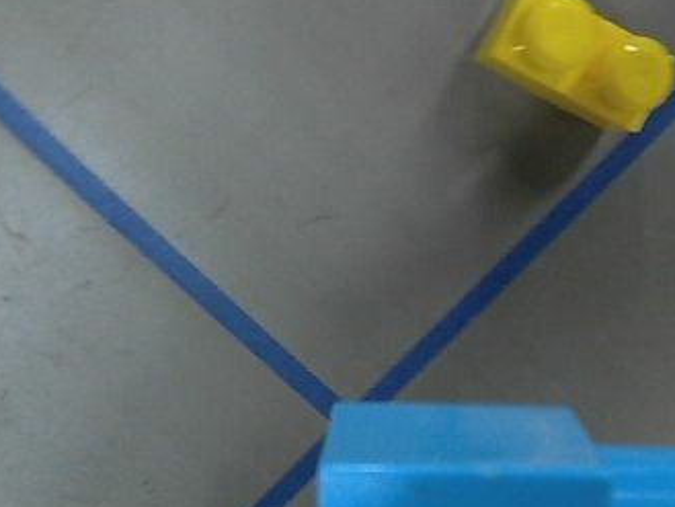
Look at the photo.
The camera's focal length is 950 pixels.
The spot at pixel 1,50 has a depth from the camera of 36.4 cm.
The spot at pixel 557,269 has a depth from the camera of 38.7 cm.
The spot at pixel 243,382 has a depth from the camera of 38.7 cm.
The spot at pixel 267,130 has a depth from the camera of 37.2 cm.
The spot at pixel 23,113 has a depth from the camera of 36.7 cm.
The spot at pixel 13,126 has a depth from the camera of 36.8 cm.
